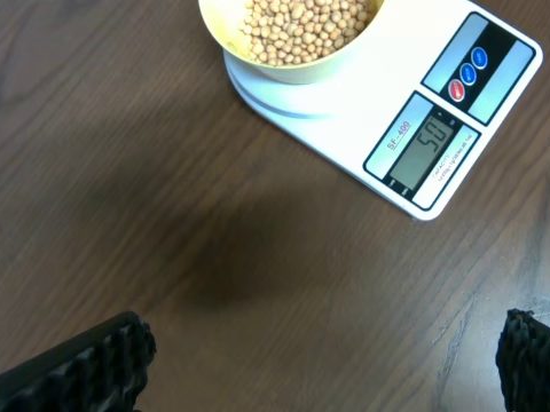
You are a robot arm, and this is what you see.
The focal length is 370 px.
Q: How far is the fingertip position from the bowl at (232, 39)?
A: 209 millimetres
B: 105 millimetres
A: A: 209 millimetres
Q: How far is the fingertip position from the scale at (400, 119)?
A: 330 millimetres
B: 68 millimetres
C: 115 millimetres
D: 195 millimetres
A: D: 195 millimetres
